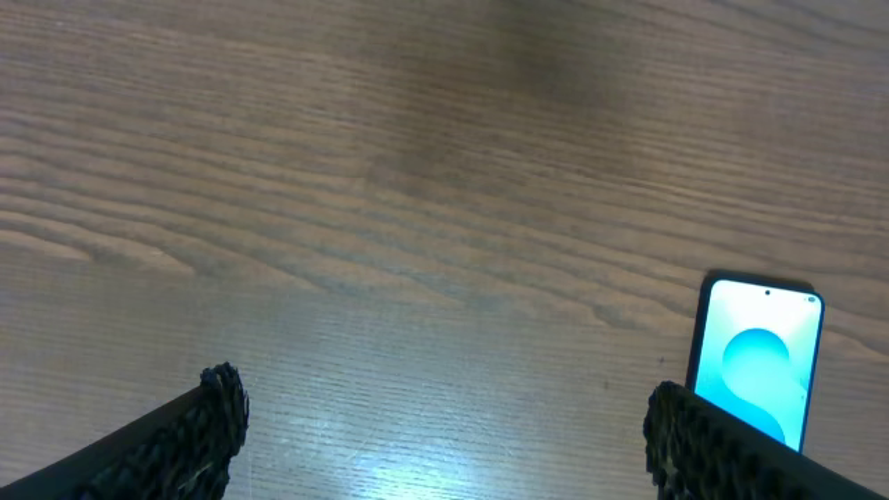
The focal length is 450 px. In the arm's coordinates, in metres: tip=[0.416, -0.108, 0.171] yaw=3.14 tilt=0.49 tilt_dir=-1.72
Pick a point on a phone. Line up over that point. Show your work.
Phone: pixel (760, 313)
Where the gripper would land: (423, 316)
Offset right in the image ≈ 0.206 m
Offset up in the image ≈ 0.002 m
Image right, in the arm's axes = (cos(yaw), sin(yaw)) = (cos(3.14), sin(3.14)) = (-1.000, 0.002)
Image up, in the arm's axes = (-sin(yaw), cos(yaw)) = (-0.002, -1.000)
Move = offset right * image right + offset up * image up = 0.206 * (-1.000, 0.002) + 0.002 * (-0.002, -1.000) = (-0.206, -0.002) m
Goal = tip + move = (0.416, -0.108) + (-0.206, -0.002) = (0.210, -0.110) m
Length of the move = sqrt((-0.206)^2 + (-0.002)^2) = 0.206 m
Already lined up (within 0.02 m)? 0.206 >= 0.02, so no
